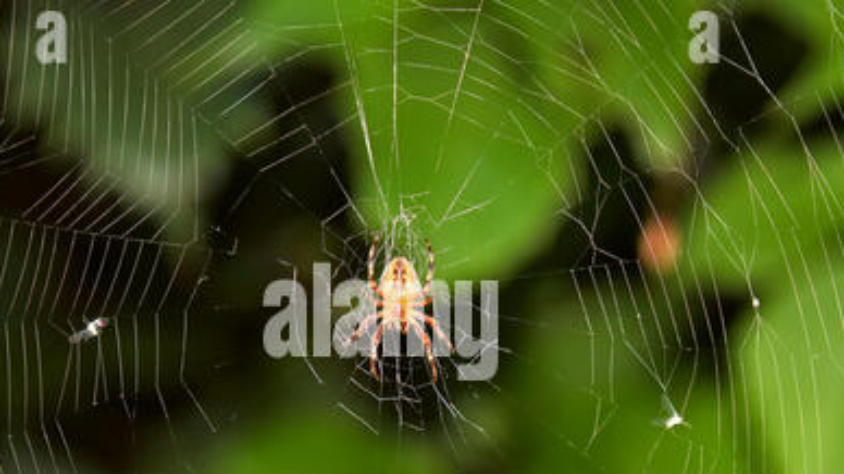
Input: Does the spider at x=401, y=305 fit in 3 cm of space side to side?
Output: yep
